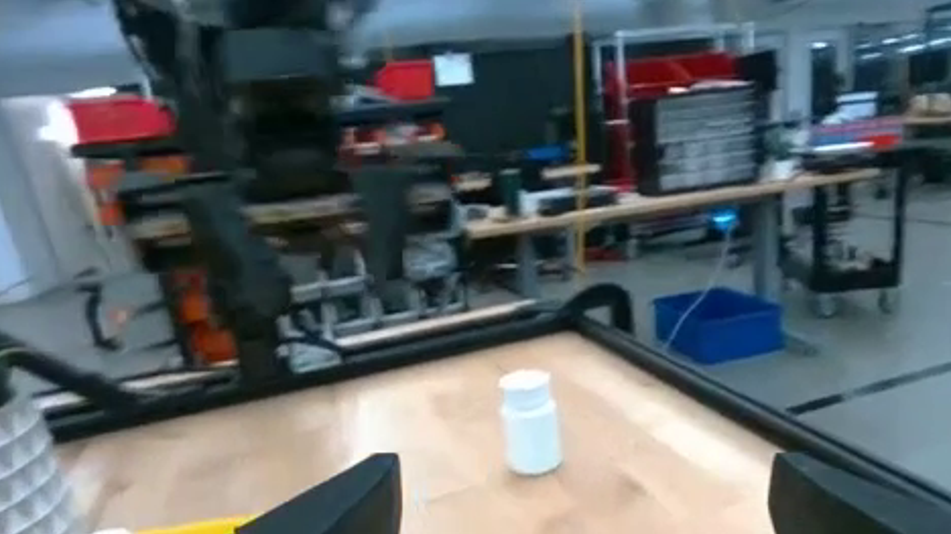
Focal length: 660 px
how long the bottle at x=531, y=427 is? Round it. 8 cm or so.
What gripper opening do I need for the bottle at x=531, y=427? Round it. Approximately 4 cm.
